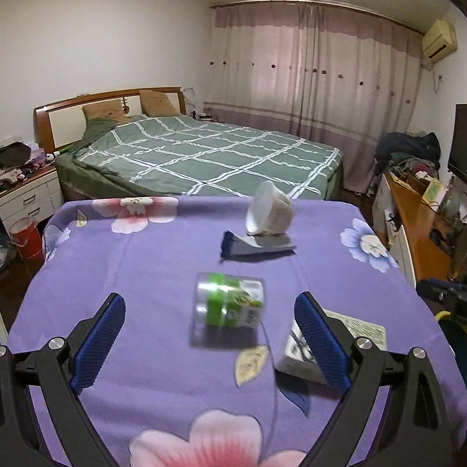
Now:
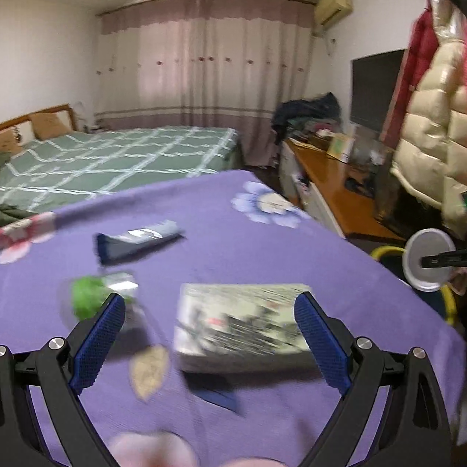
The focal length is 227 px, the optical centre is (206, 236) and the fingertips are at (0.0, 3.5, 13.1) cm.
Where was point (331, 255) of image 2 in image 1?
[407, 307]
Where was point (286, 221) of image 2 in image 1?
[378, 264]
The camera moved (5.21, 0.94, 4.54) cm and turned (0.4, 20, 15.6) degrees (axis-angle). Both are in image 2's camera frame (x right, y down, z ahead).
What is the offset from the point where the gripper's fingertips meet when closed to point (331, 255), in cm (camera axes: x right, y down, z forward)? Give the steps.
In image 1: (407, 307)
Lens distortion: too large to triangulate
Depth by eye ≈ 27.6 cm
Right of the camera ≈ 17.1 cm
Down from the camera ≈ 2.6 cm
Offset = (right, down, depth) − fingertips = (17.1, 2.6, 27.6) − (0.0, 3.5, 13.1) = (17.1, -0.9, 14.5) cm
Between the fingers? no
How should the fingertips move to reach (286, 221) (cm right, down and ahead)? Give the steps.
In image 1: (378, 264)
Lens distortion: too large to triangulate
Depth by eye ≈ 34.5 cm
Right of the camera ≈ 12.6 cm
Down from the camera ≈ -2.4 cm
Offset = (right, down, depth) − fingertips = (12.6, -2.4, 34.5) − (0.0, 3.5, 13.1) = (12.6, -5.9, 21.4) cm
Between the fingers? no
